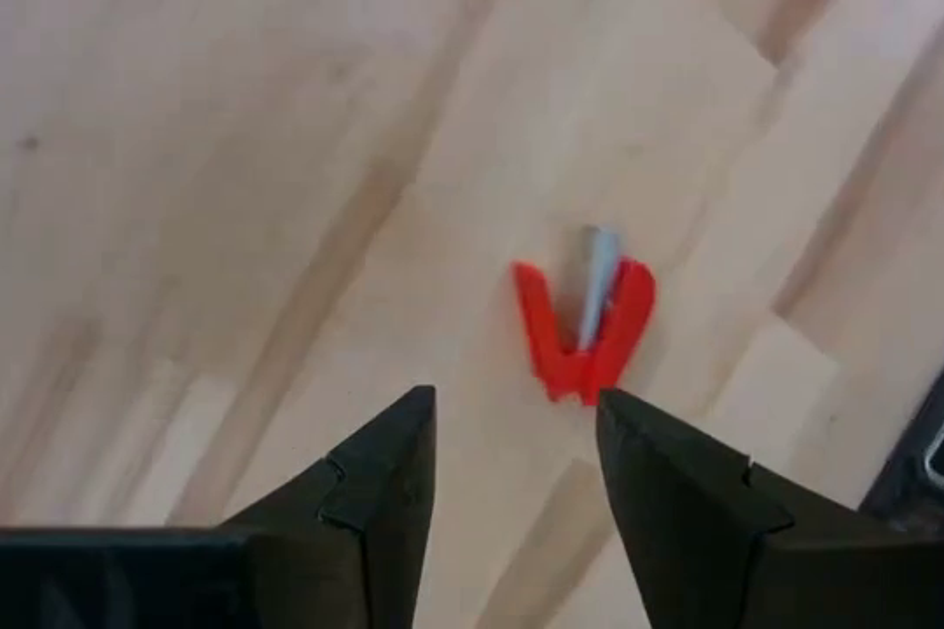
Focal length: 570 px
<question>Compared with the jaws, is the small red plastic staple remover near (574, 373) on the left or the right?</question>
<answer>right</answer>
<question>camera to the small red plastic staple remover near (574, 373) distance pls
A rough figure will do.</question>
<answer>15 centimetres</answer>
